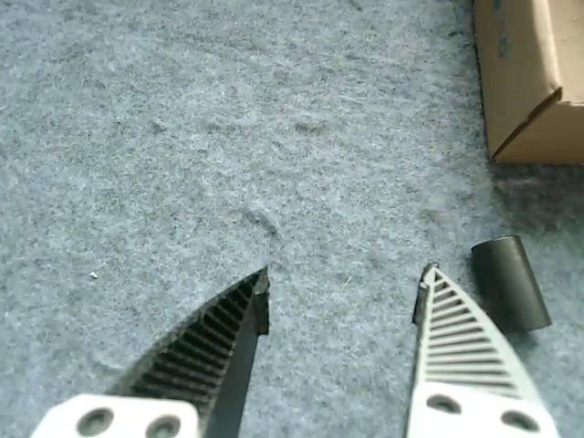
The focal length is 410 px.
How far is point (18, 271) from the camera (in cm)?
17.8
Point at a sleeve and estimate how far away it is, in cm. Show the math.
Position in the image: (509, 283)
Edges: (489, 240), (525, 332)
Size in pixels = √((525 − 489)² + (332 − 240)²) = 99 px
Physical size ≈ 3.4 cm
Distance from the camera = focal length × physical size ÷ size in pixels = 410 × 3.4 ÷ 99 = 14.1 cm
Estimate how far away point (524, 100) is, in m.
0.14
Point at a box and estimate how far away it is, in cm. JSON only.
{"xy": [528, 83], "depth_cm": 14.0}
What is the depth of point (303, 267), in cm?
17.0
